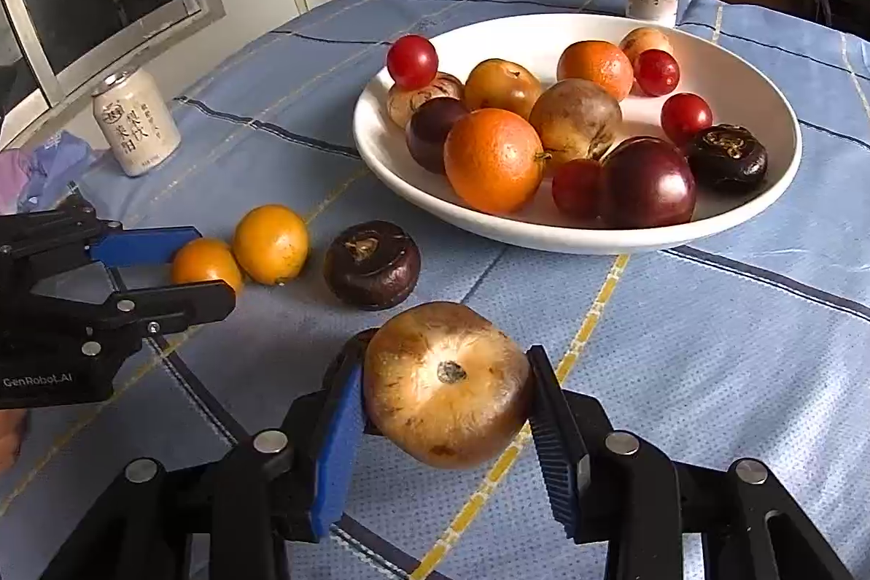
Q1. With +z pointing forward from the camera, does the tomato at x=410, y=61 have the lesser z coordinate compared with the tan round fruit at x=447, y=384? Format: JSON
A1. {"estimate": "no"}

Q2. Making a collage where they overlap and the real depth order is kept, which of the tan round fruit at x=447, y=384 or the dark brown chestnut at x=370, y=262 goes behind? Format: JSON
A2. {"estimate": "the dark brown chestnut"}

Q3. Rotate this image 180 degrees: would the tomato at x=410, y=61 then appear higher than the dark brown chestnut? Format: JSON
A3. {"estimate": "no"}

